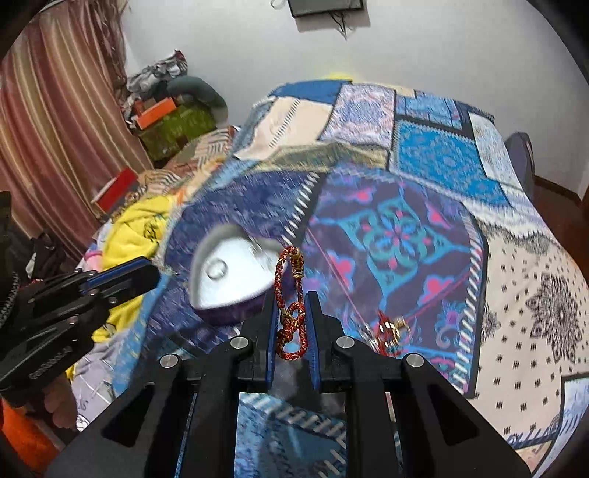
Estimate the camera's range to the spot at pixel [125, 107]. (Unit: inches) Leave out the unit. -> 50.0
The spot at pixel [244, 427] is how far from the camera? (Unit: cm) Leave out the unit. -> 13.2
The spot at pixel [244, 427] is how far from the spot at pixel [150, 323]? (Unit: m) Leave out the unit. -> 0.157
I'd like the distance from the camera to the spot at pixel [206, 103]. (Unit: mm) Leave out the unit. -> 1374
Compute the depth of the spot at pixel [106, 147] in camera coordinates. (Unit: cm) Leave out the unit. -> 121.7
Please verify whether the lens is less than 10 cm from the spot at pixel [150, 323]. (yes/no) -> No
